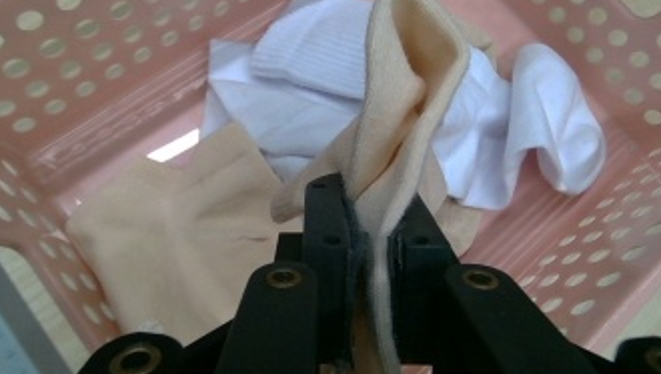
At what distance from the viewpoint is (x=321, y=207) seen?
9.6cm

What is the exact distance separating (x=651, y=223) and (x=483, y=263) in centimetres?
7.4

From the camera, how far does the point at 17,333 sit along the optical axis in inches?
4.50

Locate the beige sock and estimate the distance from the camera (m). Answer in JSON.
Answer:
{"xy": [403, 101], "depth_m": 0.095}

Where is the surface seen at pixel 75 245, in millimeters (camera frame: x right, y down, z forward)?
(-108, 25, 181)

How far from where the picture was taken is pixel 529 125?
7.73 inches

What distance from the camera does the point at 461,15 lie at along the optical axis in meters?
0.26

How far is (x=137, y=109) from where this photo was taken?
21.5 centimetres

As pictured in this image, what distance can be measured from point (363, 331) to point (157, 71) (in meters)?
0.18

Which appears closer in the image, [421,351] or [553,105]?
[421,351]

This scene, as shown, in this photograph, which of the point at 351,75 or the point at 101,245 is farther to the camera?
the point at 351,75

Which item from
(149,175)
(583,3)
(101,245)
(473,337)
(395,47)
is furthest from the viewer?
(583,3)

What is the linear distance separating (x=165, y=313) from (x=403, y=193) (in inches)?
4.78

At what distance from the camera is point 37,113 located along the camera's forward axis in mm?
185

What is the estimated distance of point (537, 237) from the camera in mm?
229

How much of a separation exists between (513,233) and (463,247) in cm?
3.5

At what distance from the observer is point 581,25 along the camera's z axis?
23.7 centimetres

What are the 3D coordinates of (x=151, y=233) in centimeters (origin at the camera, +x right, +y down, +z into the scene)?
(-7.6, 2.0, 18.2)
